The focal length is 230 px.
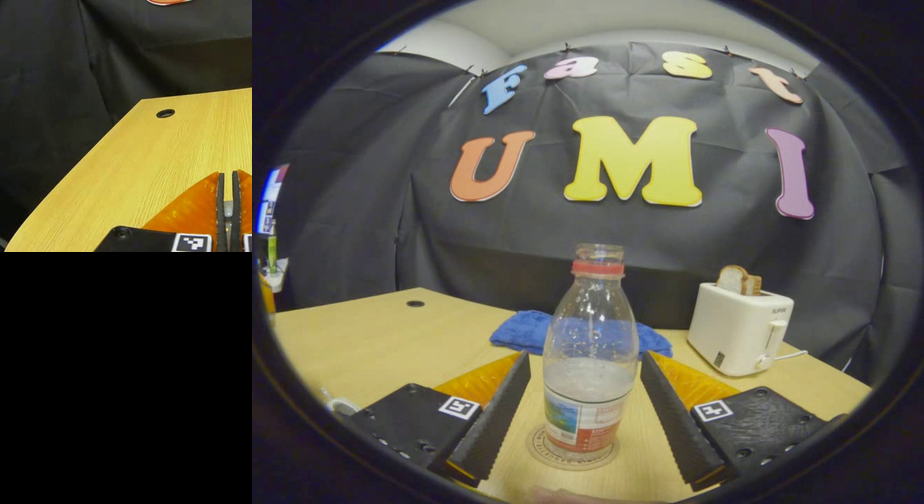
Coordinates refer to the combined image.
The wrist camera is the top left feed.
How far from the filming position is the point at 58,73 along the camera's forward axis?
2.528 ft

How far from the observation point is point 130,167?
42.5cm

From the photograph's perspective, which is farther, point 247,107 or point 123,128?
point 123,128

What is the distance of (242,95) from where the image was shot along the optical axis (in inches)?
22.61

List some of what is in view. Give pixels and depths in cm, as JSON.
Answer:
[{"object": "wooden tabletop", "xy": [205, 149], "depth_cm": 40.8}]

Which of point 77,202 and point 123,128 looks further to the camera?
point 123,128

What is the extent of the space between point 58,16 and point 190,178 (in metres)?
0.740

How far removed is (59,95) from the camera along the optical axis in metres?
0.793

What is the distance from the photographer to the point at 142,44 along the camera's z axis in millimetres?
721

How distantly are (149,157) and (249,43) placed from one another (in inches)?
18.32

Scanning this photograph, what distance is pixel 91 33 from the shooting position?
0.793 m

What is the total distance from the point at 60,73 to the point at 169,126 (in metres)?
0.467

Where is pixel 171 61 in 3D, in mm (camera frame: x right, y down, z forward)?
(144, -242, 698)

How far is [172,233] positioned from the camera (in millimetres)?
84

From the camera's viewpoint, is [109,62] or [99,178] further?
[109,62]

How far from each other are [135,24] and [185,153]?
53.6 centimetres

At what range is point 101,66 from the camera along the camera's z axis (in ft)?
2.781

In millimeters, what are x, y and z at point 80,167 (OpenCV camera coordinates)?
(-104, 100, 466)
